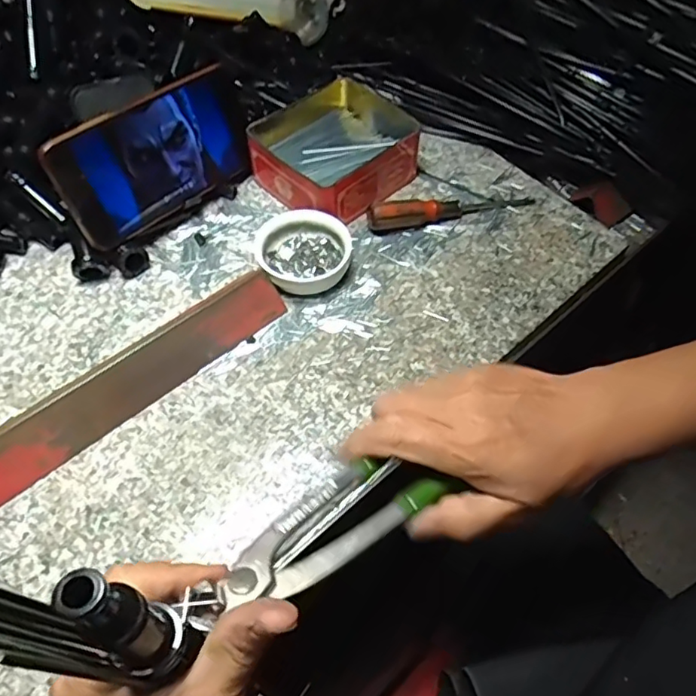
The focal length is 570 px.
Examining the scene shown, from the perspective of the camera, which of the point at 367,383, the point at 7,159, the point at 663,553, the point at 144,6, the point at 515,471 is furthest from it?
the point at 663,553

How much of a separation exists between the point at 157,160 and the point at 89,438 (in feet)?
0.714

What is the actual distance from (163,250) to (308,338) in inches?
5.83

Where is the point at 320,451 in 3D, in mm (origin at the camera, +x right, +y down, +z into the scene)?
(-18, 69, 377)

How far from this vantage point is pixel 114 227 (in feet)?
1.470

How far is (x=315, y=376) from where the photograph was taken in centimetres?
41.3

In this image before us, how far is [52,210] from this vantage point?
0.471 meters

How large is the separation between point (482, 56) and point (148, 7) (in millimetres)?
303

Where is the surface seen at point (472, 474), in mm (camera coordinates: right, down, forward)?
(60, 60, 264)

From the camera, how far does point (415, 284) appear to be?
1.521 feet

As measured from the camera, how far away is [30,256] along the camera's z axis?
480mm

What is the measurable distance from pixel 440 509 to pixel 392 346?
0.179 m

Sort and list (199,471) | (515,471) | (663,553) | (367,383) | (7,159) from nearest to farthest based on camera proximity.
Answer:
(515,471), (199,471), (367,383), (7,159), (663,553)

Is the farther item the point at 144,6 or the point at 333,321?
the point at 144,6

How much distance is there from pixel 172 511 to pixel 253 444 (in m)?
0.064

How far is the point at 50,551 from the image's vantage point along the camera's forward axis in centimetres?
34.2

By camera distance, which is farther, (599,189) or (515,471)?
(599,189)

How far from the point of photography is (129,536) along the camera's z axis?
1.135 ft

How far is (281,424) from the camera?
15.35 inches

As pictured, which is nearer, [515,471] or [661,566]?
[515,471]

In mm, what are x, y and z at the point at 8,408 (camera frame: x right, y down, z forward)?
(-224, 42, 399)

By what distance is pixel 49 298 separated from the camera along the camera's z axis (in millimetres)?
454
